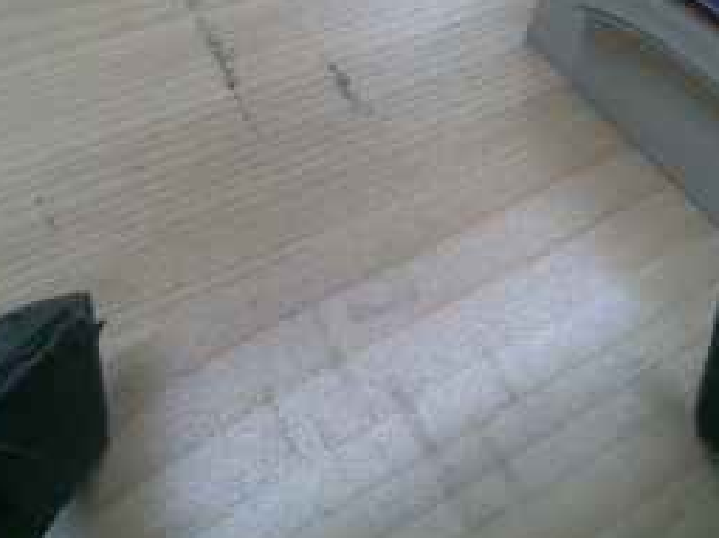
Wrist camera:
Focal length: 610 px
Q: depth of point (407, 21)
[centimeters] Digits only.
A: 13.8
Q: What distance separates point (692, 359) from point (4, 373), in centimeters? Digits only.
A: 10.1
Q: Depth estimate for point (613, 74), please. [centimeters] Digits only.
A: 12.0
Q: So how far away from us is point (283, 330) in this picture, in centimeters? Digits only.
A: 10.3
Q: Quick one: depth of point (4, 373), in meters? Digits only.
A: 0.065
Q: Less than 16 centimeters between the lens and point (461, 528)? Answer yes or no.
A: yes
